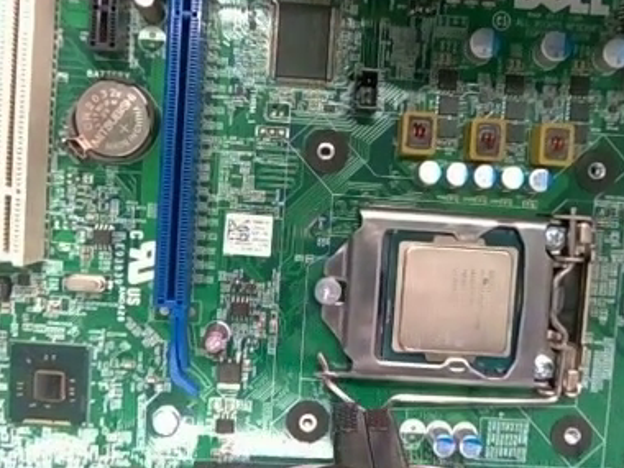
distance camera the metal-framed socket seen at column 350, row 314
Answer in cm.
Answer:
18 cm
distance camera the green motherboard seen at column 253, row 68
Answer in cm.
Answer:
18 cm
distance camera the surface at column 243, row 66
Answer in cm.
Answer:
18 cm
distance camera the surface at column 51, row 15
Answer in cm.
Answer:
17 cm
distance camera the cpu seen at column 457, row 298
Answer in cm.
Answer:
18 cm
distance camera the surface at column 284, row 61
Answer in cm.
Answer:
18 cm
